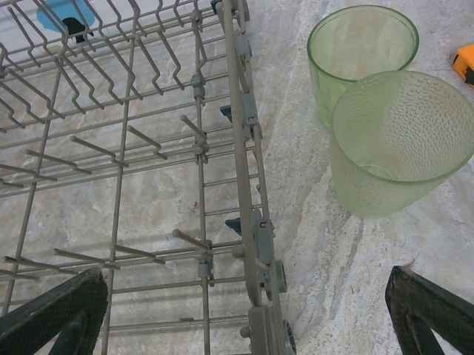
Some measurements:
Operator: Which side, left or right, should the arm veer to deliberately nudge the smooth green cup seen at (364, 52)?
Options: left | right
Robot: right
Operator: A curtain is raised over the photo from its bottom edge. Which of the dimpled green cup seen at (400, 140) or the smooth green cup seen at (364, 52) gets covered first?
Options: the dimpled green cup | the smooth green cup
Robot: the dimpled green cup
